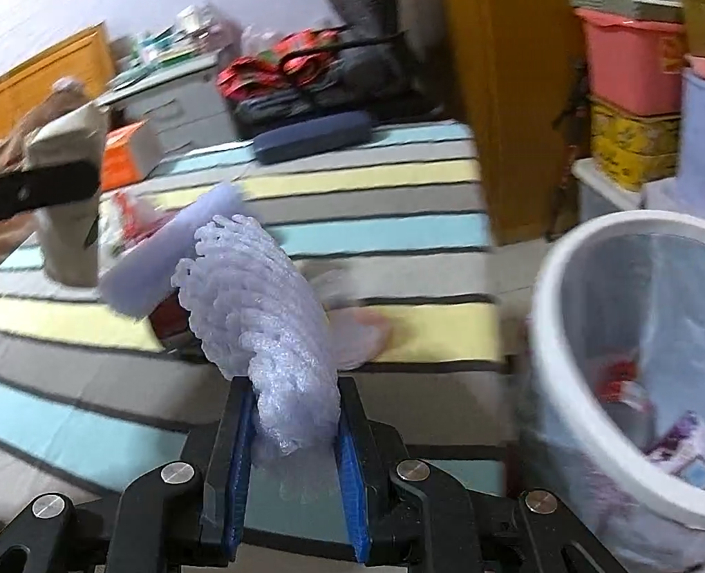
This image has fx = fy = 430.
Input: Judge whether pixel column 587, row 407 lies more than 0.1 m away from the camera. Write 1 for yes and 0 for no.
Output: 1
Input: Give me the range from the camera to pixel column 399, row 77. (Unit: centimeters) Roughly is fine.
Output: 90 cm.
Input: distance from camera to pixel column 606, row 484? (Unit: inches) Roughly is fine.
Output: 7 in.
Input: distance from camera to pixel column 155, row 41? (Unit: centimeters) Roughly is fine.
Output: 117 cm.
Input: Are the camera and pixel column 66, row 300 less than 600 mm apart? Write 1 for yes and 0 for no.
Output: 1
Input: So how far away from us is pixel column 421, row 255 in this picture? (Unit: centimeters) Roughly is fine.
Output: 30 cm.
